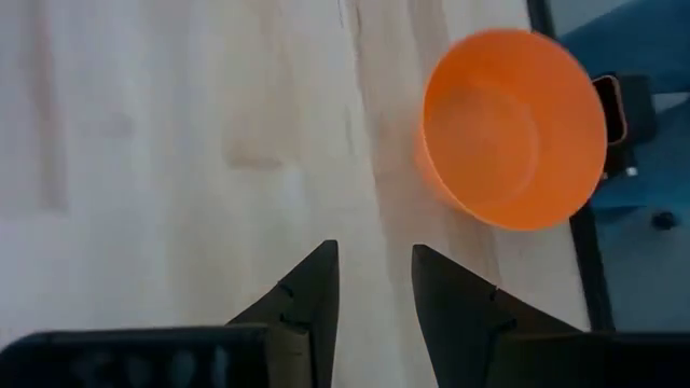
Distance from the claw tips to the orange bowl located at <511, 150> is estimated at 183 mm.
